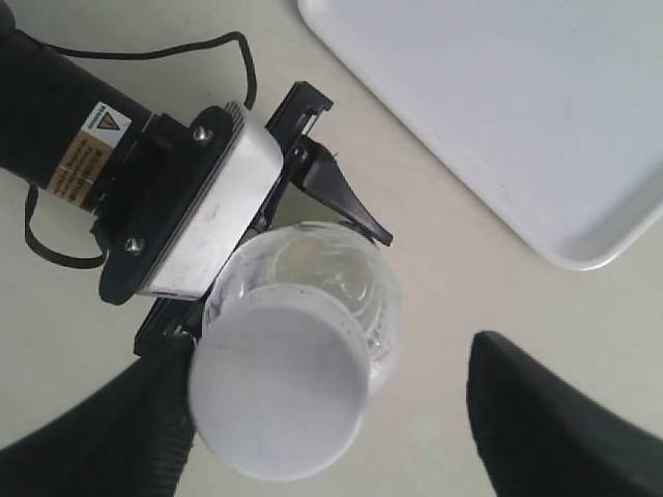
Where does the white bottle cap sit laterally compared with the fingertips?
0.012 m left.
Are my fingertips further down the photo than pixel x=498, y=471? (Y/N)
N.
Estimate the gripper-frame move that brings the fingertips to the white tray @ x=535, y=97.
Shift 0.130 m right, 0.038 m up and 0.230 m forward.
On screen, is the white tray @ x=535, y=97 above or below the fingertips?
In the shot, the white tray @ x=535, y=97 is above the fingertips.
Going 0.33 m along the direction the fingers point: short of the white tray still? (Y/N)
N
